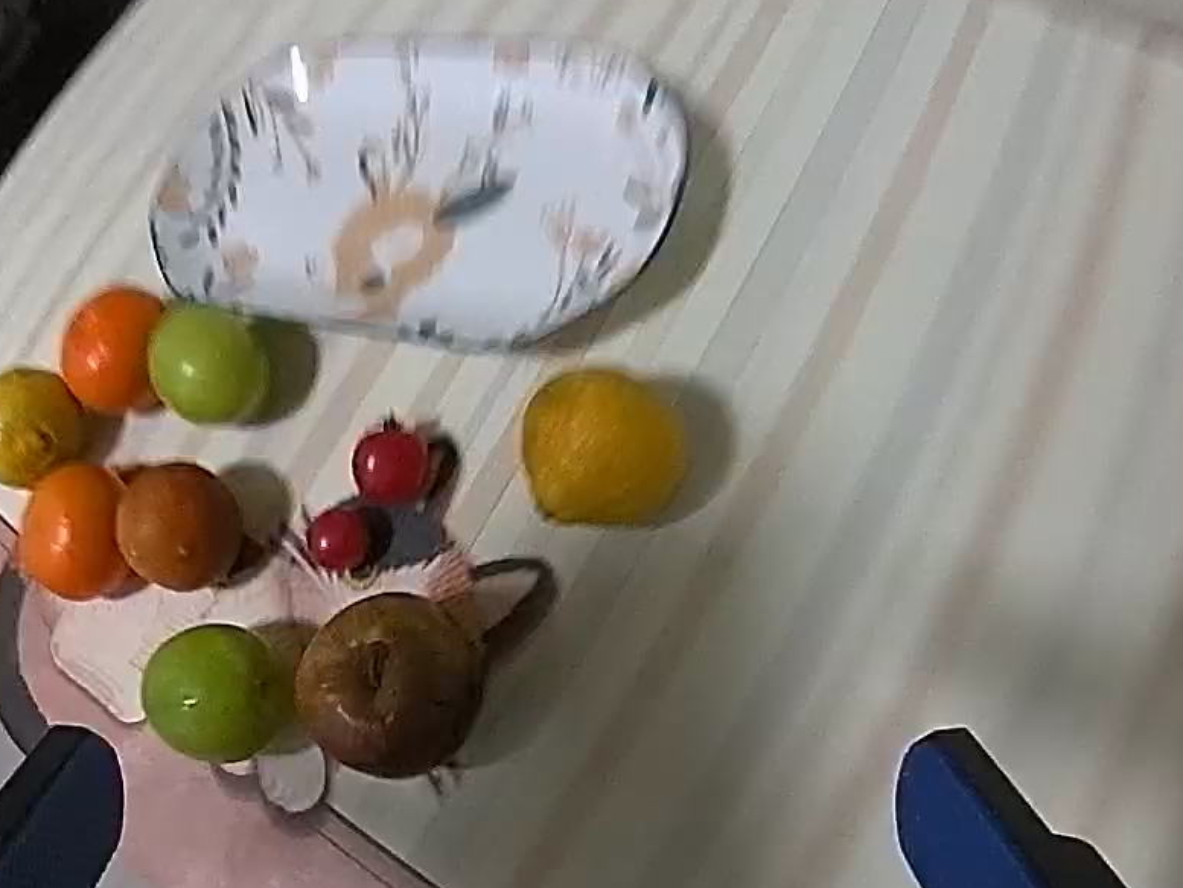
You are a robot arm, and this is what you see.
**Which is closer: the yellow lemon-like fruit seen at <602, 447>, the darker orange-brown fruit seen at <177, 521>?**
the yellow lemon-like fruit

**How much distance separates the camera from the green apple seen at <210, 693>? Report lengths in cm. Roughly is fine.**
34 cm

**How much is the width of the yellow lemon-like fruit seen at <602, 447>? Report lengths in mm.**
62 mm

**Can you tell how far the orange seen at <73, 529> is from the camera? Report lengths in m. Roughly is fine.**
0.39 m

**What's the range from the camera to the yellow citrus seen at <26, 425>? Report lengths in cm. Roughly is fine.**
42 cm

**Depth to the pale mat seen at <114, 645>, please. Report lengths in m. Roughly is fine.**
0.42 m

